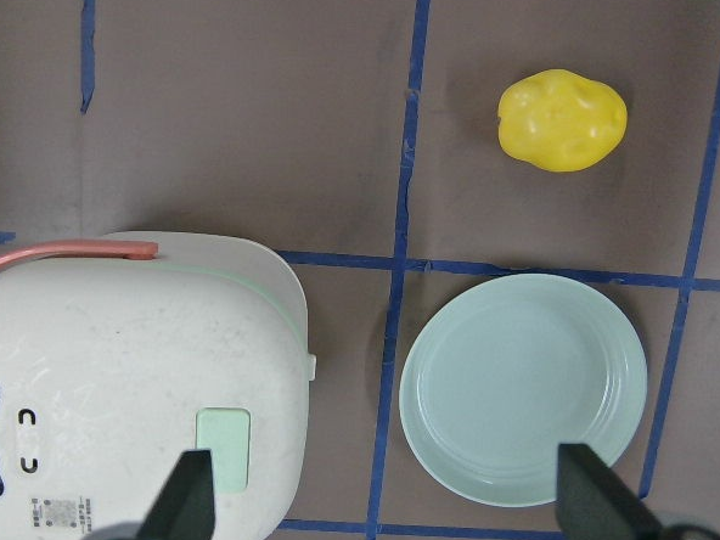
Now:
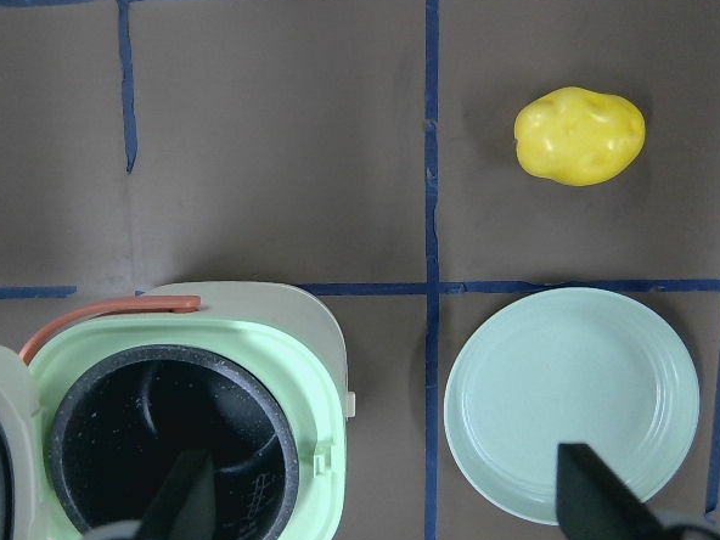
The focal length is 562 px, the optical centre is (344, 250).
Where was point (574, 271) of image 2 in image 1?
[540, 258]
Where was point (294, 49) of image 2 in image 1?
out of view
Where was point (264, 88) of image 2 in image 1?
[240, 35]
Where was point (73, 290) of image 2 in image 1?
[12, 236]
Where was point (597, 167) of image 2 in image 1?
[577, 154]
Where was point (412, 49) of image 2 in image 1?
[402, 12]
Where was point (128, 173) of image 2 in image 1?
[82, 113]
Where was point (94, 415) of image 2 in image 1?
moved
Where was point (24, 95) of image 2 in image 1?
out of view
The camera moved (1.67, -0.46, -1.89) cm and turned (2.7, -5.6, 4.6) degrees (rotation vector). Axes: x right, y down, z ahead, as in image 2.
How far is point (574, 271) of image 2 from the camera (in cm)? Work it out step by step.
Match in image 1: (540, 258)
Lens distortion: small
Without the rotation = (540, 258) rotated by (-2.7, 5.6, -4.6) degrees = (605, 267)
Parallax in x = 605 - 574 = 31 px
Pixels from centre = 605 - 344 = 261 px
Depth = (focal length · move right - pixels from centre · move ahead) / parallax = (562 · 1.67 - 261 · (-1.89)) / 31 = (938.54 - (-493.29)) / 31 = 1431.83 / 31 = 46.2 cm
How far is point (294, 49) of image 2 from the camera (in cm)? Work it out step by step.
Match in image 1: out of view, so can't triangulate
Estimated depth ≈ 43.9 cm
